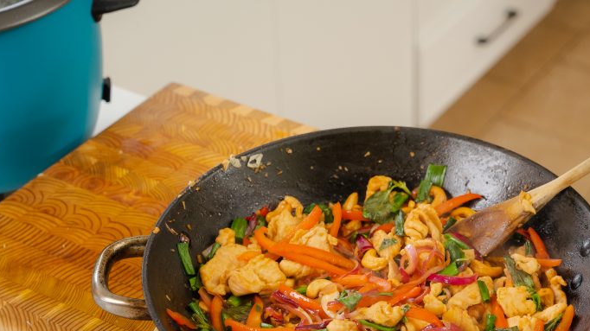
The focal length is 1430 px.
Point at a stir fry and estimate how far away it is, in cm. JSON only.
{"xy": [373, 306], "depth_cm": 92.0}
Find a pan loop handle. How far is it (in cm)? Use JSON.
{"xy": [103, 275], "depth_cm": 89.8}
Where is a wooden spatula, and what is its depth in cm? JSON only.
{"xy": [536, 198], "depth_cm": 93.9}
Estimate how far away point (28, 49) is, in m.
0.998
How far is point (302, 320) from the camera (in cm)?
93.7
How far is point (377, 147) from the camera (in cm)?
100.4
